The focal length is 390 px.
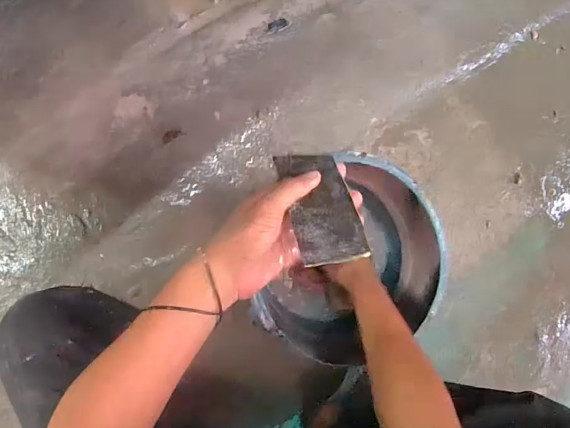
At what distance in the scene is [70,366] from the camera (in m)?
0.302

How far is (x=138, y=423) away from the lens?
281 millimetres

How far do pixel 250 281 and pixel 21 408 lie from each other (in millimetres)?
272

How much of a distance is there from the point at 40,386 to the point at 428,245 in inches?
19.36

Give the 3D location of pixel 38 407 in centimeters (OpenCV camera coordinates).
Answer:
(-23.8, 17.9, 28.9)

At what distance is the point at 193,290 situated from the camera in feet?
1.095

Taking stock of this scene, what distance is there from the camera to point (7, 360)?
0.964 ft

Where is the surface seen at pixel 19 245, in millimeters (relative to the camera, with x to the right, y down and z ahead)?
(-481, 37, 595)

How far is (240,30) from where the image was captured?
0.675 m

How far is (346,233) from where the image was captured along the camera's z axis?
0.375 metres

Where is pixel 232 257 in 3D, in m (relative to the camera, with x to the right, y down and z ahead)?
(-0.045, 0.037, 0.331)

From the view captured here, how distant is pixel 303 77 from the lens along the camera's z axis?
0.679 m

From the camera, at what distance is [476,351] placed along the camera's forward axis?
31.88 inches

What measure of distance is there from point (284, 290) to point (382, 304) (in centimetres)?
17.9

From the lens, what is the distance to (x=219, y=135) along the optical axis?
2.155ft
